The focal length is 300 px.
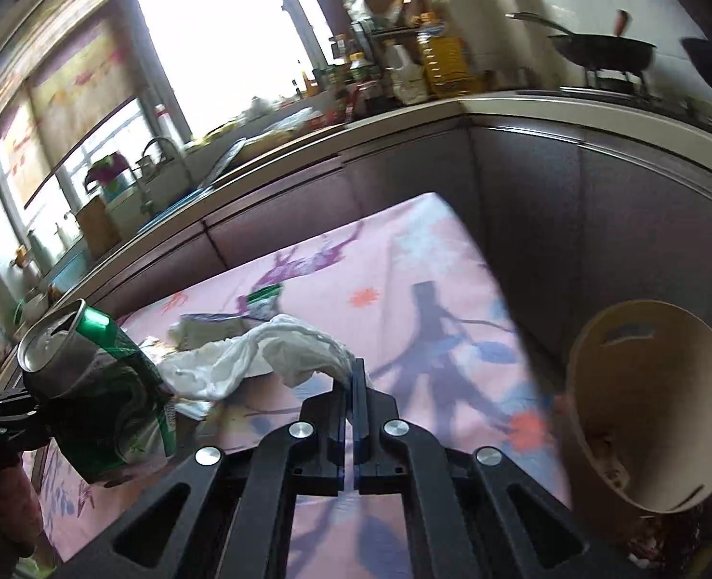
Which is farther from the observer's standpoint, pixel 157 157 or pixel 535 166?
pixel 157 157

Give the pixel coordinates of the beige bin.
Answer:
[649,422]

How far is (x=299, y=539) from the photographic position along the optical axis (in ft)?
0.43

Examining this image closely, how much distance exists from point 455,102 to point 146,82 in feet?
4.12

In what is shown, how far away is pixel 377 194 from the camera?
0.75 metres

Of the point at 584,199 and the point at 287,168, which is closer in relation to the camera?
the point at 584,199

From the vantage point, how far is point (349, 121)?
94.1 centimetres

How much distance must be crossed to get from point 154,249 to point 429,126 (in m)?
0.80

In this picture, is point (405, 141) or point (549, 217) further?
point (405, 141)

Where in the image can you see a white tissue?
[259, 355]

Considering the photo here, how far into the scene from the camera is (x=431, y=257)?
31.1cm

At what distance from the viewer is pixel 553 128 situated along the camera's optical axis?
42.0 cm

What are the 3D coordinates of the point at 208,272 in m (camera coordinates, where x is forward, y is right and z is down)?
(0.725, -0.395, -0.049)

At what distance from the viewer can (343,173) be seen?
2.301 ft

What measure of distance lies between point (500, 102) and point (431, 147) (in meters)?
0.24

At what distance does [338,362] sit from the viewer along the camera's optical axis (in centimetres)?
11.4

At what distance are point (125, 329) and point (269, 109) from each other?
95.9 cm

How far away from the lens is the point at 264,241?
73.4cm

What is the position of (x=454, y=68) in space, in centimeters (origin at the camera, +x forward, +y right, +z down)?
(74.3, 33.4, -74.0)
